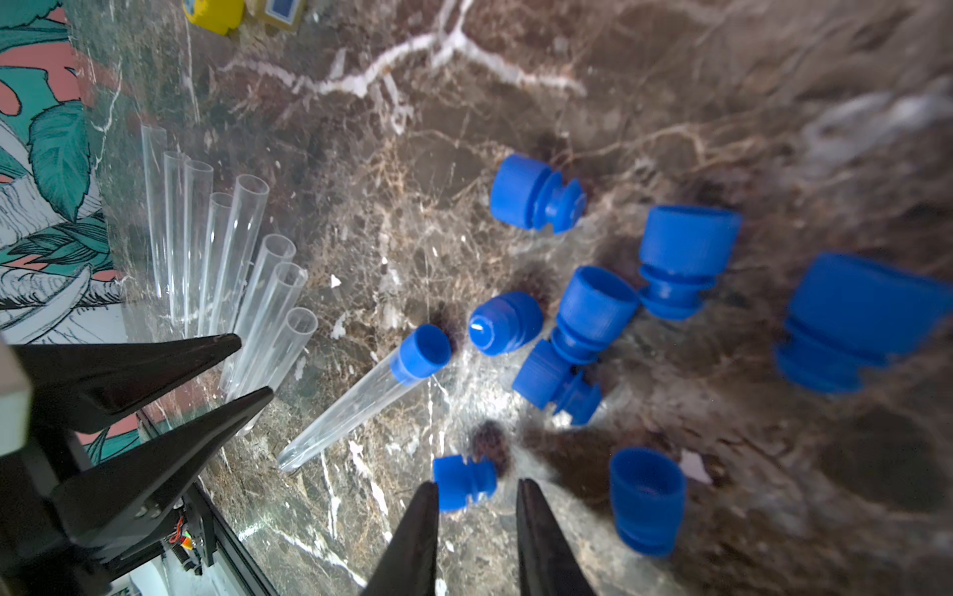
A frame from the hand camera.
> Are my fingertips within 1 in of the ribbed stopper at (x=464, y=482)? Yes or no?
yes
